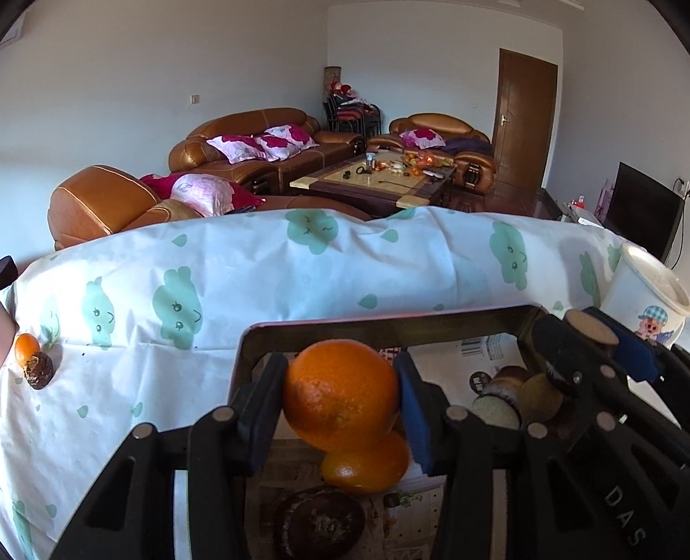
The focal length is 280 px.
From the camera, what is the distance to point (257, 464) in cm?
6.5

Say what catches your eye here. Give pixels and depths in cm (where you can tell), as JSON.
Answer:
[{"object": "coffee table", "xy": [380, 182], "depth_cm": 154.6}, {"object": "dark round fruit", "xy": [320, 524], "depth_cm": 8.0}, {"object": "cloud-print tablecloth", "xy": [256, 278], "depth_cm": 19.8}, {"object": "paper-lined tray", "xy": [394, 327], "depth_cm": 16.2}, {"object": "brown fruit", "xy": [40, 371]}]

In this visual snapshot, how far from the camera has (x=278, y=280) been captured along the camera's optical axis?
0.200m

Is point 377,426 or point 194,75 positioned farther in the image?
point 194,75

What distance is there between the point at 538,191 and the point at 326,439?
4661 mm

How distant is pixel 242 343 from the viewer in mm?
136

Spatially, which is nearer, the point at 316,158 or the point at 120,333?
the point at 120,333

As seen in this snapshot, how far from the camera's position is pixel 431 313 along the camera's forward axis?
0.159 metres

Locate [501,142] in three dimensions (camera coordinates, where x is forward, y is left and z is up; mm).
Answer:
(3264, -2273, 2019)

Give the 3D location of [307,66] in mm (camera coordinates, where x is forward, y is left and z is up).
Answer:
(3124, 517, 3053)

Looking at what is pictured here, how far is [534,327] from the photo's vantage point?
10.6cm

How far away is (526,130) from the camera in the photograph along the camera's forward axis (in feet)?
9.829

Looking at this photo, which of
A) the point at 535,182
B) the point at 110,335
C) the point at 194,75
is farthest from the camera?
the point at 535,182

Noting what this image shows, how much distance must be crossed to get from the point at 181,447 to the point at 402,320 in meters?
0.129

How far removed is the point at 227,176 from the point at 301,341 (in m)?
1.879

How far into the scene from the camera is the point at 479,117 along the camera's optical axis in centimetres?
317.9

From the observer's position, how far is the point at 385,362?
0.102 metres

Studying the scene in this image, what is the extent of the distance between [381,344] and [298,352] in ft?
0.173
